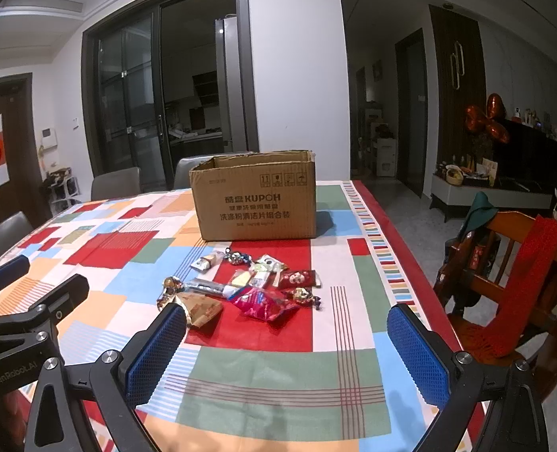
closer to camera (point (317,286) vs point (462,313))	point (317,286)
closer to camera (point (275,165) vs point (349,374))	point (349,374)
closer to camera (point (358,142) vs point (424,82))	point (424,82)
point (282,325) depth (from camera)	29 centimetres
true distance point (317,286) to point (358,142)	375 centimetres
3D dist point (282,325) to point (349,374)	11 centimetres
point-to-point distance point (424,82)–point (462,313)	276 centimetres
